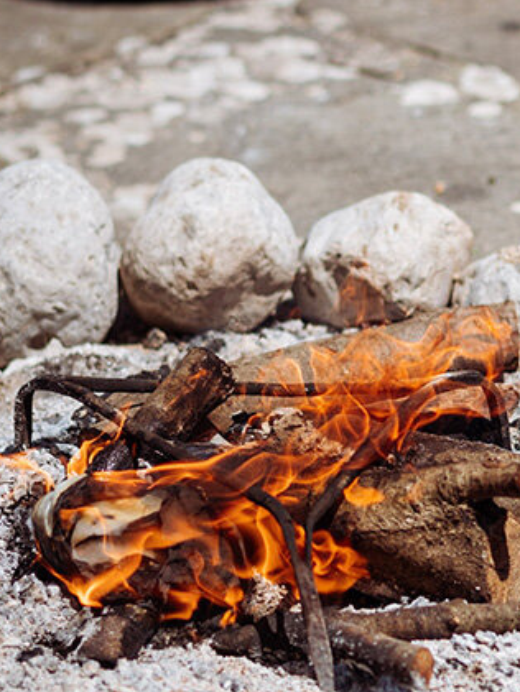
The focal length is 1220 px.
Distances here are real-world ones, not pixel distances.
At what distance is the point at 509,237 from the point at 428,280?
81 centimetres

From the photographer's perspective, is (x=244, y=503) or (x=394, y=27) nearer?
(x=244, y=503)

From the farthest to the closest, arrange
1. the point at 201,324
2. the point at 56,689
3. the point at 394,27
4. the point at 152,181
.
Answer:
the point at 394,27
the point at 152,181
the point at 201,324
the point at 56,689

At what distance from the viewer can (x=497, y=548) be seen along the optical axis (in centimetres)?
267

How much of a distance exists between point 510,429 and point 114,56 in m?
2.97

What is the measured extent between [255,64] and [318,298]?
79.3 inches

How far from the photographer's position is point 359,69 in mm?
5221

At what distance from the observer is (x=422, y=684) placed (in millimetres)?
2539

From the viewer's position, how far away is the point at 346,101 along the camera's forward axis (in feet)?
16.4

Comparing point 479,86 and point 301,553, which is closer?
point 301,553

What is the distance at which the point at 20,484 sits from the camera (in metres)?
3.02

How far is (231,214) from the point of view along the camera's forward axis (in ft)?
11.3

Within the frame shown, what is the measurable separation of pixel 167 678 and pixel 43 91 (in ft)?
10.6

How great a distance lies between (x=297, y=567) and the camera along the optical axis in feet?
8.24

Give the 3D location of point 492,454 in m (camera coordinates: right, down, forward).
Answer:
(0.53, 0.25, 2.74)

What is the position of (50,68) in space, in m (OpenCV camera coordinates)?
(-0.91, -1.21, 5.33)

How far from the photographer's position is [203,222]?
3439mm

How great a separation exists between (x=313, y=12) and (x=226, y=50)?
1.76ft

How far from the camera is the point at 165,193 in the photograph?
3.57 metres

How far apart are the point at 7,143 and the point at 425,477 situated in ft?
9.18

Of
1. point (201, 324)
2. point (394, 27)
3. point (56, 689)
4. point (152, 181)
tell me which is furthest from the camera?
point (394, 27)

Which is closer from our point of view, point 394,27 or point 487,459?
point 487,459

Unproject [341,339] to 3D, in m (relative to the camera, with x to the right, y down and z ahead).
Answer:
(0.22, -0.02, 3.30)
